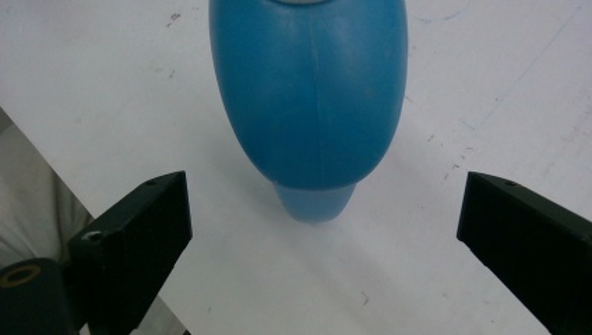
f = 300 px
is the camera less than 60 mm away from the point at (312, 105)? No.
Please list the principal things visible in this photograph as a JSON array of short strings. ["rounded blue object", "left black gripper finger", "right black gripper finger", "white surface with scuff marks"]
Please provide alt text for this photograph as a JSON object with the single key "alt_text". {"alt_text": "A smooth, rounded blue object with a narrower lower end, between two black gripper fingers above a scuffed white surface."}
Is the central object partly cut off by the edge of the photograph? Yes, it is cut off by the top edge of the photograph.
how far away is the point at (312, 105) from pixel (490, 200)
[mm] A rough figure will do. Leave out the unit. 57
